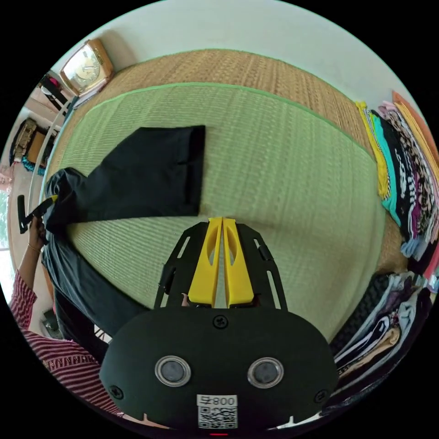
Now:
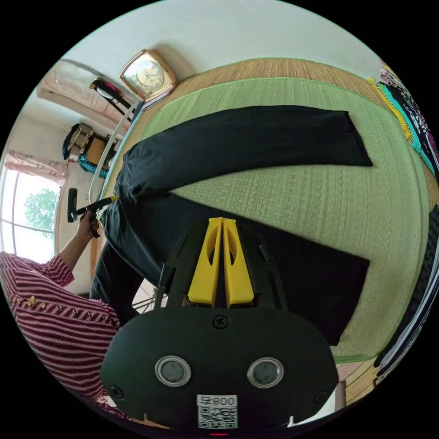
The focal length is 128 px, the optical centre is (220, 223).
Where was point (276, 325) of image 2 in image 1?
on the gripper
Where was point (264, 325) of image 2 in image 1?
on the gripper
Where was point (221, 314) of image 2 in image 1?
on the gripper
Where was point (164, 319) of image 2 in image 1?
on the gripper
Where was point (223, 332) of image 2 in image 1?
on the gripper
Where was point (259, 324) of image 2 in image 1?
on the gripper
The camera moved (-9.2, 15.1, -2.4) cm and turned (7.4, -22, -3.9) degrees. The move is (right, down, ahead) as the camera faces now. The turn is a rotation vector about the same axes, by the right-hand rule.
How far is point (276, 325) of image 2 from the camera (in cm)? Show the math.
In image 1: it moves with the camera, so can't triangulate
Depth ~ 4.2 cm
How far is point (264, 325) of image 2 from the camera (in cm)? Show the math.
In image 1: it moves with the camera, so can't triangulate
Depth ~ 4.3 cm
